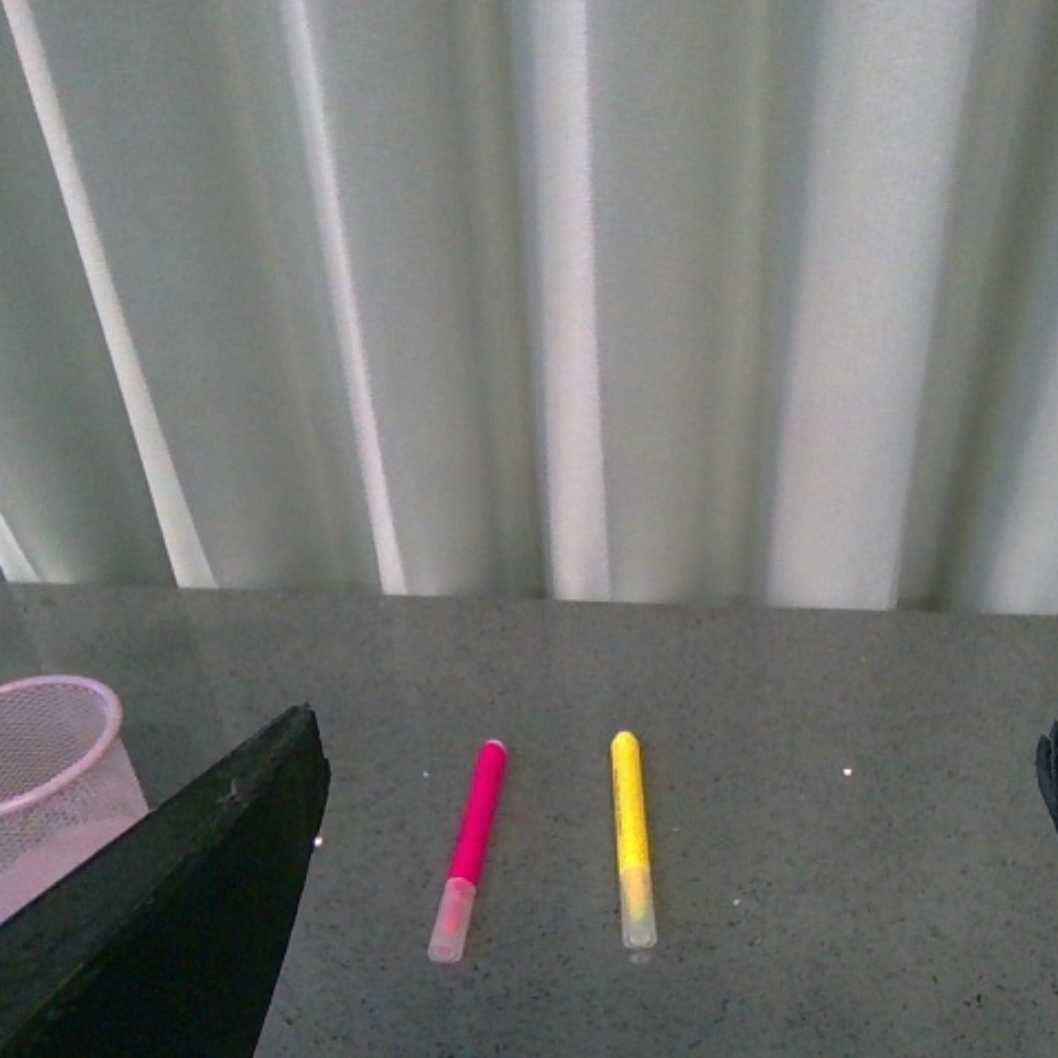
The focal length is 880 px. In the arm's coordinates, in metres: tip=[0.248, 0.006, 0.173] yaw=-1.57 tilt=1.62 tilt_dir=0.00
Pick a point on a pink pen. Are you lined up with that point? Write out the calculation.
Pink pen: pixel (457, 902)
Where the gripper would land if it went straight down: below the image
Error right in the image ≈ -0.083 m
Error up in the image ≈ 0.211 m
Image right, in the arm's axes = (cos(yaw), sin(yaw)) = (cos(-1.57), sin(-1.57)) = (0.001, -1.000)
Image up, in the arm's axes = (-sin(yaw), cos(yaw)) = (1.000, 0.001)
Move = error right × image right + error up × image up = -0.083 × (0.001, -1.000) + 0.211 × (1.000, 0.001) = (0.211, 0.083) m
New position = tip + move = (0.248, 0.006) + (0.211, 0.083) = (0.459, 0.089) m
Length of the move = √(0.211² + 0.083²) = 0.227 m
Lined up (within 0.02 m)? 0.227 ≥ 0.02, so no
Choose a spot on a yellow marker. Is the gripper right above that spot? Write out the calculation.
Yellow marker: pixel (629, 805)
Where the gripper would land if it went straight down: below the image
Error right in the image ≈ 0.000 m
Error up in the image ≈ 0.269 m
Image right, in the arm's axes = (cos(yaw), sin(yaw)) = (cos(-1.57), sin(-1.57)) = (0.001, -1.000)
Image up, in the arm's axes = (-sin(yaw), cos(yaw)) = (1.000, 0.001)
Move = error right × image right + error up × image up = 0.000 × (0.001, -1.000) + 0.269 × (1.000, 0.001) = (0.269, 0.000) m
New position = tip + move = (0.248, 0.006) + (0.269, 0.000) = (0.517, 0.006) m
Length of the move = √(0.269² + 0.000²) = 0.269 m
Lined up (within 0.02 m)? 0.269 ≥ 0.02, so no
